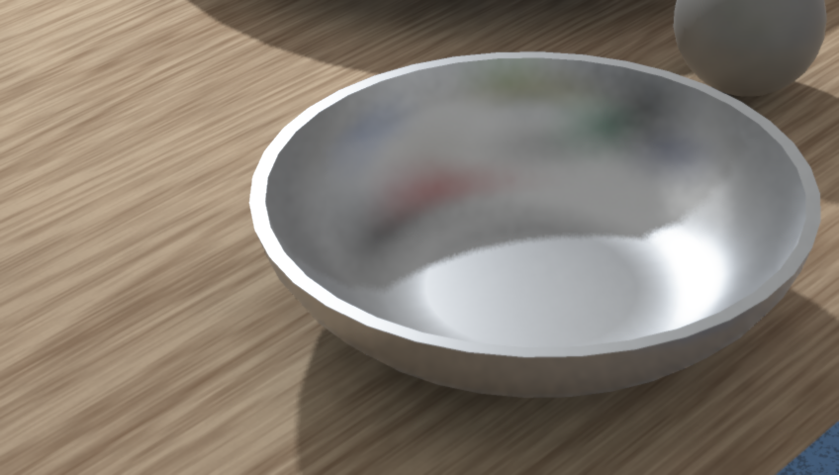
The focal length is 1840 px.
(1) what depth is the bowl at (x=535, y=221) at
In centimeters, please.
Solution: About 42.3 cm.
(2) farther from camera: the spot at (x=166, y=54) or the spot at (x=795, y=472)?
Solution: The spot at (x=166, y=54).
(3) The spot at (x=586, y=437) is how far from the camera (centimeters)?
Solution: About 36.5 cm.
(4) Depth reading at the spot at (x=395, y=76) (centimeters)?
Solution: About 42.8 cm.
(5) What distance separates the spot at (x=73, y=100) from the camera (centimeters)?
Solution: About 48.2 cm.
(6) how far apart the bowl at (x=535, y=221) and the spot at (x=586, y=437)
In centimeters, please.
Solution: About 7.3 cm.
